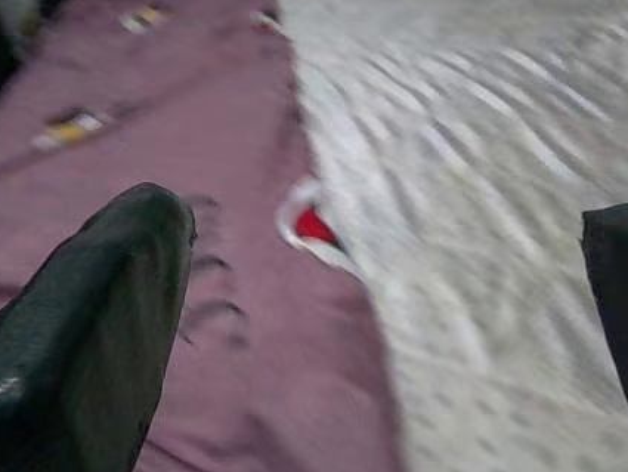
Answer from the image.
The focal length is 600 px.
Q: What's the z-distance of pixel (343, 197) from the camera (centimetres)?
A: 51 centimetres.
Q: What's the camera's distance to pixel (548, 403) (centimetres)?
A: Looks like 31 centimetres.
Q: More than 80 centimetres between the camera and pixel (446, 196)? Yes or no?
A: No
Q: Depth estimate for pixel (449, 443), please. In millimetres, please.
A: Around 300 millimetres.
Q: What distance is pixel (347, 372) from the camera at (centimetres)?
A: It's 27 centimetres away.
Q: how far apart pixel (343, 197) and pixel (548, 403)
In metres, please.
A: Close to 0.26 metres.
